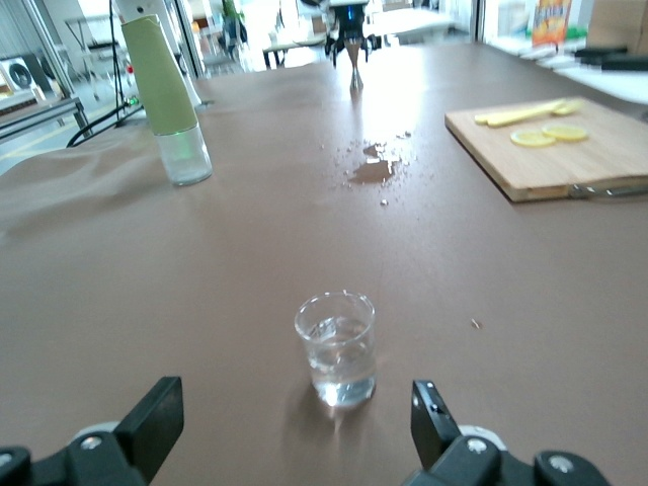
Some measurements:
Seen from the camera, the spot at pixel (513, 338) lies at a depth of 28 cm.
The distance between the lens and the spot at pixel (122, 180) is 69 cm.
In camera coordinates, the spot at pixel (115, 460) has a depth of 9 cm.
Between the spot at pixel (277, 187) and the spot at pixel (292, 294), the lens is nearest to the spot at pixel (292, 294).
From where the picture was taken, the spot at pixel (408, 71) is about 120 cm away.
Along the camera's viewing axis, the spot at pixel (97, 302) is 39 cm out.
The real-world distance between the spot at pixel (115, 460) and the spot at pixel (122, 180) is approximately 69 cm.
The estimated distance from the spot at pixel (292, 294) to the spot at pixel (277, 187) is 25 cm.
